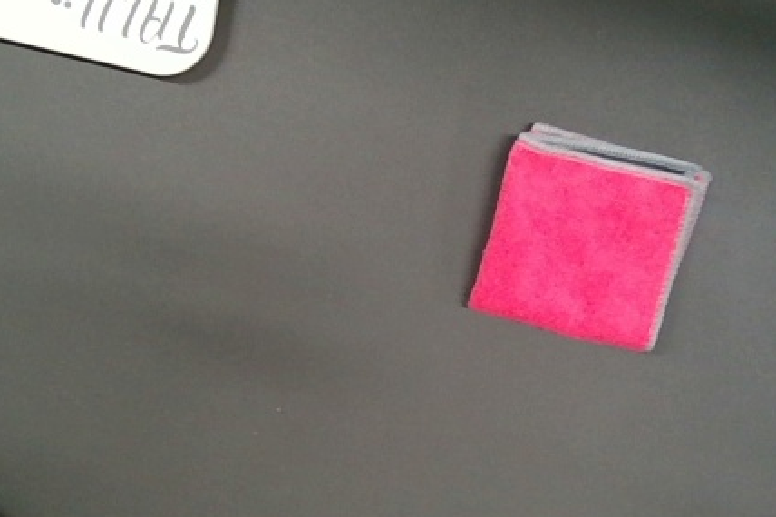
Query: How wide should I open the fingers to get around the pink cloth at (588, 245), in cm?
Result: 12.0
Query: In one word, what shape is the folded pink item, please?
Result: Square
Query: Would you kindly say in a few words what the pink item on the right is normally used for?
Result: Wiping and cleaning surfaces
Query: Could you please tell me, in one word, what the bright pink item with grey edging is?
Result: Cloth
